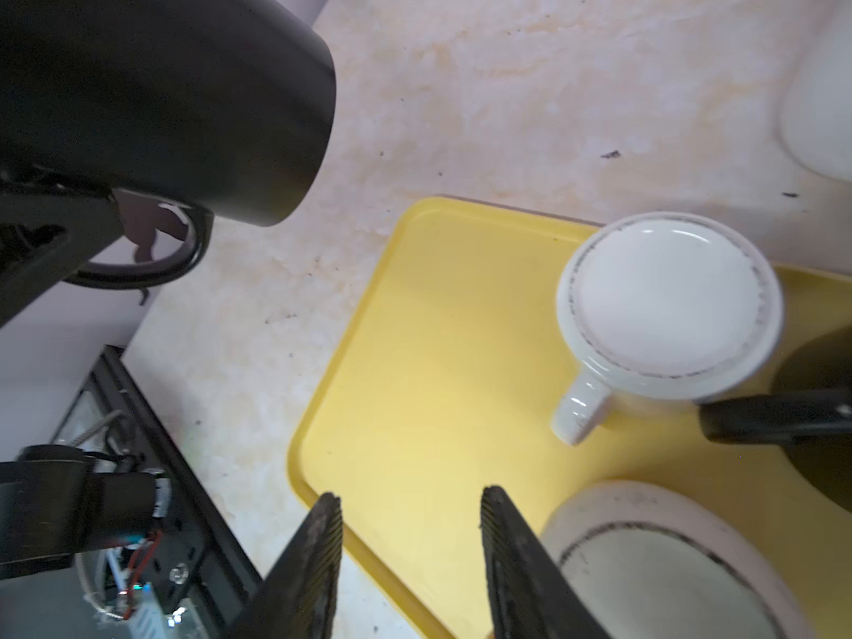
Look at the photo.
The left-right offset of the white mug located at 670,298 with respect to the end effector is 115mm to the right.
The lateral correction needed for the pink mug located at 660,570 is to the right.
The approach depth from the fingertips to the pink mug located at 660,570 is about 6mm.
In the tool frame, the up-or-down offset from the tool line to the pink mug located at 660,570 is 39mm down.
